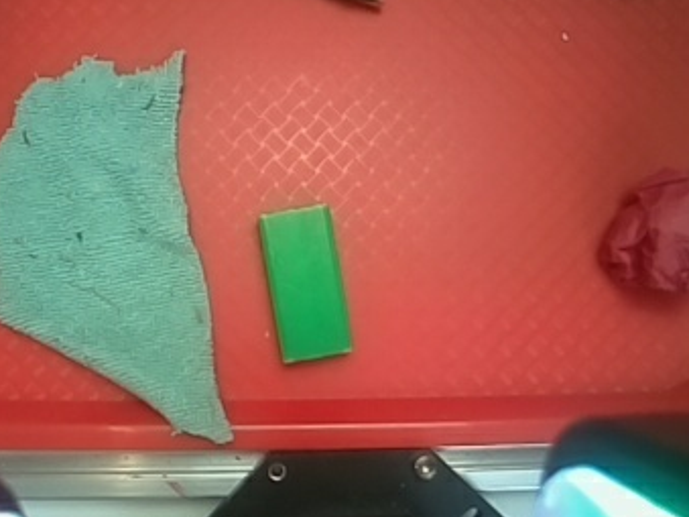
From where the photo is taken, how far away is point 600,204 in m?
0.310

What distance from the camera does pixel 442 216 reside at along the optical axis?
304 millimetres

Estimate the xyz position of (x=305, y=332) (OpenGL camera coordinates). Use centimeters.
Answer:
(-1.6, -3.1, -28.5)

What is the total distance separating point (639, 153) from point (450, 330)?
121 mm

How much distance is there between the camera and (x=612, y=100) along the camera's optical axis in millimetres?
315

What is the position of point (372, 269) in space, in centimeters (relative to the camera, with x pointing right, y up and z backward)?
(1.3, -0.5, -29.9)

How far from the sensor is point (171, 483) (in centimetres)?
28.7

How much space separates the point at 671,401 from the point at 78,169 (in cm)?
28.2

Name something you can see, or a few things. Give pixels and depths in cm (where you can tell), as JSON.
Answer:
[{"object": "paper", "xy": [671, 233]}, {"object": "tray", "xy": [496, 127], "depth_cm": 31.0}]

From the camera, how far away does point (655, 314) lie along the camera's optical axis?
0.308 meters

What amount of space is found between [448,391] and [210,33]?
7.59 inches

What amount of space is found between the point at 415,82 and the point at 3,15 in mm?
192

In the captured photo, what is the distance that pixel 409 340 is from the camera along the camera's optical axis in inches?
11.71

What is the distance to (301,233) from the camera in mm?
289

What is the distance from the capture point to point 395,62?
308 mm
